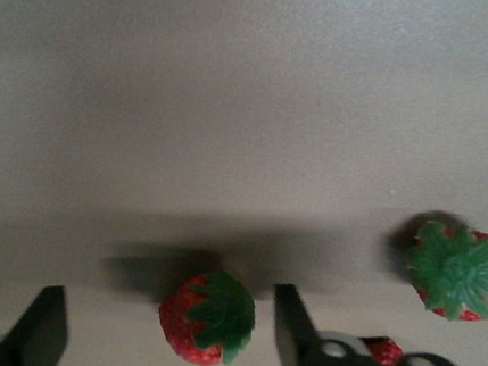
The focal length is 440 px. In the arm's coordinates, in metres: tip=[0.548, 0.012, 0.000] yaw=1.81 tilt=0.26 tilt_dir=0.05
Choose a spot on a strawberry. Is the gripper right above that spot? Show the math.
Strawberry: pixel (208, 316)
Where the gripper would land: (170, 301)
Offset right in the image ≈ 0.014 m
Offset up in the image ≈ 0.008 m, after correcting for the viewing angle (in raw pixels, the point is below the landing spot)
Image right, in the arm's axes = (cos(yaw), sin(yaw)) = (cos(1.81), sin(1.81)) = (-0.237, 0.972)
Image up, in the arm's axes = (-sin(yaw), cos(yaw)) = (-0.972, -0.237)
Move = offset right × image right + offset up × image up = 0.014 × (-0.237, 0.972) + 0.008 × (-0.972, -0.237) = (-0.011, 0.012) m
Goal = tip + move = (0.548, 0.012) + (-0.011, 0.012) = (0.537, 0.024) m
Distance to move = √((-0.011)² + 0.012²) = 0.016 m
Lined up (within 0.02 m)? 0.016 < 0.02, so yes
